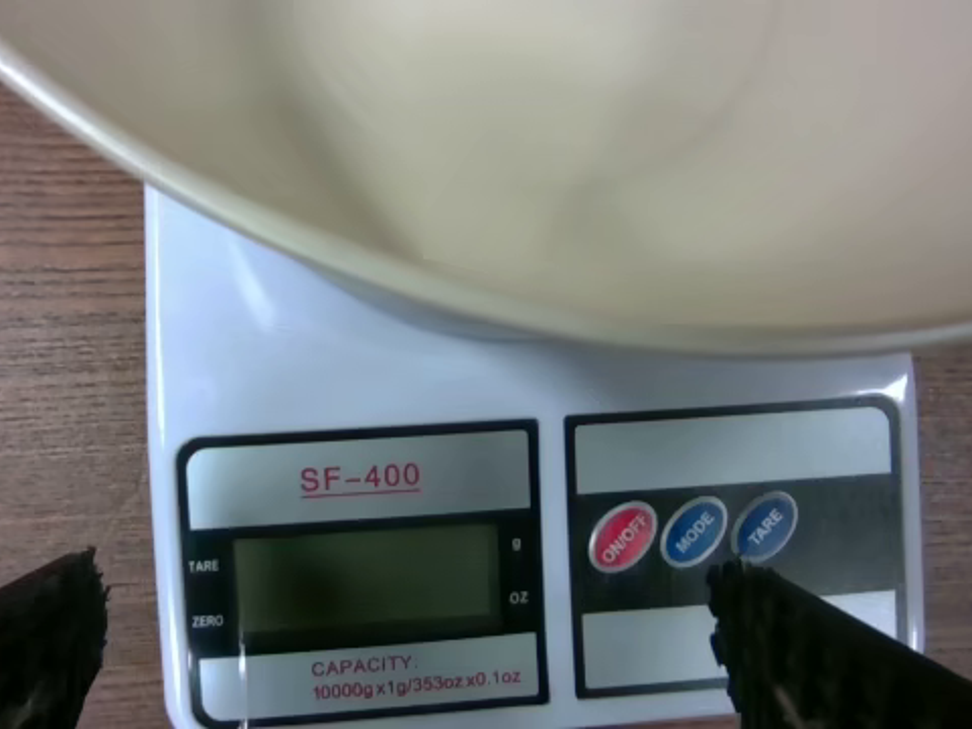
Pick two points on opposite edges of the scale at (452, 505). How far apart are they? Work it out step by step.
Physical size ≈ 15.0 cm
Edge pixels: (150, 460), (916, 453)
Size in pixels = √((916 − 150)² + (460 − 453)²) = 766 px
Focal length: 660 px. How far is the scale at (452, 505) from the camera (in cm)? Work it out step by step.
Depth = focal length × physical size / size in pixels = 660 × 15.0 / 766 = 12.9 cm
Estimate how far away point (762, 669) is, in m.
0.090
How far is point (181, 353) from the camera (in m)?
0.123
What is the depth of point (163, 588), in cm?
12.2
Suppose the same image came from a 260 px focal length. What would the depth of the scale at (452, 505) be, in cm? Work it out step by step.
Depth = focal length × physical size / size in pixels = 260 × 15.0 / 766 = 5.1 cm
